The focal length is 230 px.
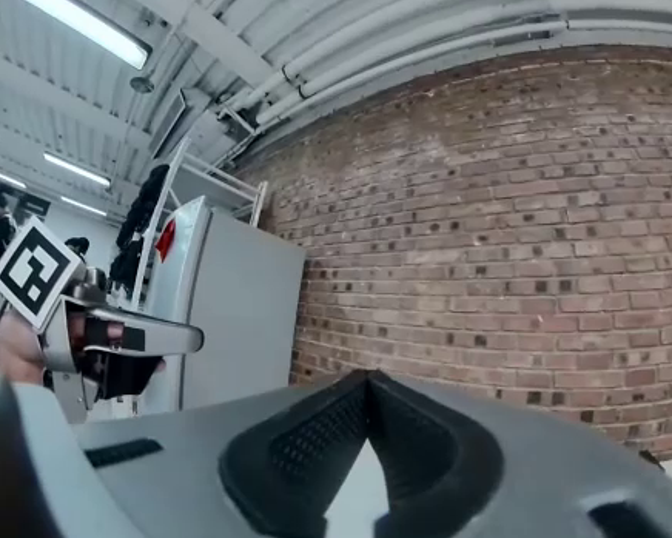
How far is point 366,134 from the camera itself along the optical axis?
118.8 centimetres

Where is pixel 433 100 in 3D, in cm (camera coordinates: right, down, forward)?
(48.2, -86.4, 95.7)

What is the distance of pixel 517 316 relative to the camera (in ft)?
1.972

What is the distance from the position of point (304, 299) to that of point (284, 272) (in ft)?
0.691

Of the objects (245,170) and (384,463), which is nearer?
(384,463)

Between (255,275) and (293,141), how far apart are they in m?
1.242

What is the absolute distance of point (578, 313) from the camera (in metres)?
0.479

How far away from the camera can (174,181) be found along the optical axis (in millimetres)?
1303

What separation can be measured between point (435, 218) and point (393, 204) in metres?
0.210

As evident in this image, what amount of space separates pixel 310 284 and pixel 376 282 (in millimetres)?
378

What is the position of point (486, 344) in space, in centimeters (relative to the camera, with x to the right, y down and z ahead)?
(47.8, 25.3, 64.5)

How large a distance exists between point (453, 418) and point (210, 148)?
2689mm

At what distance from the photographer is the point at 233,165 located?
2.234m

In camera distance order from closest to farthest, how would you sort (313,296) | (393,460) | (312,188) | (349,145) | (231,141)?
(393,460) < (313,296) < (349,145) < (312,188) < (231,141)

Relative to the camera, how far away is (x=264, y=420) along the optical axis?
2.66 inches

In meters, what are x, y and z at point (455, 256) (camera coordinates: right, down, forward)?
(0.429, -0.042, 0.769)

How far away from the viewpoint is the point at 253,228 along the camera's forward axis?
918 millimetres

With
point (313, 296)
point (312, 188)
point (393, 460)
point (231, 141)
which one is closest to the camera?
point (393, 460)

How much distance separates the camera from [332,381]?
9.9 centimetres

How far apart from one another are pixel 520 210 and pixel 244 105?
73.01 inches

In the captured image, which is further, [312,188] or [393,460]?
[312,188]

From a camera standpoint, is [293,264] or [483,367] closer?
[483,367]

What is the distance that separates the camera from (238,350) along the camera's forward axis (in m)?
0.857
